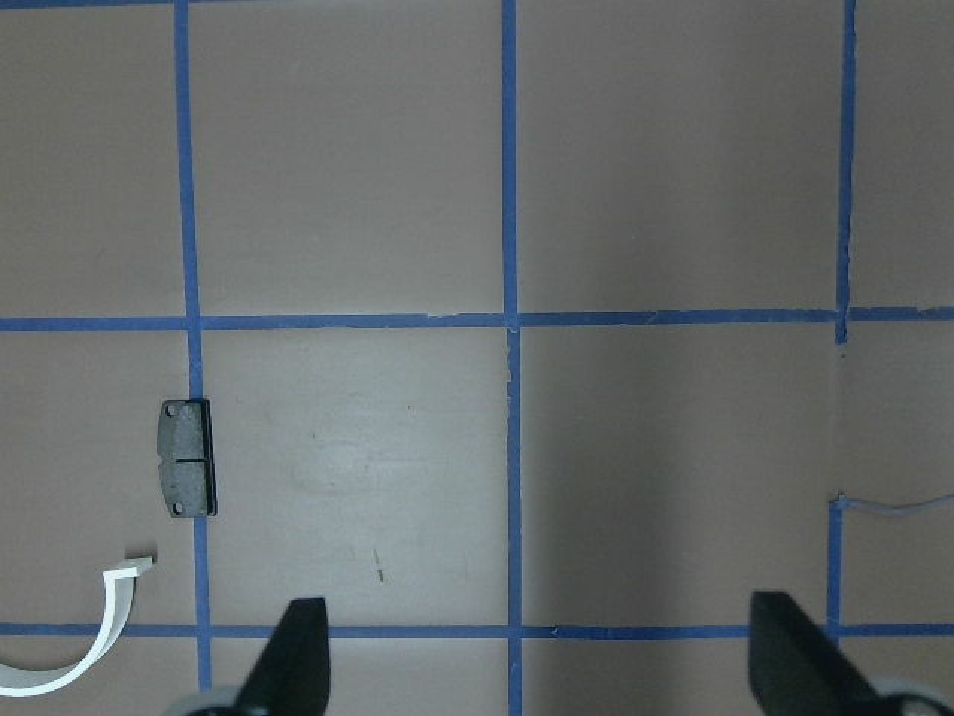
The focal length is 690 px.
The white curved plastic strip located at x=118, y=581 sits 0.512 metres from the camera.
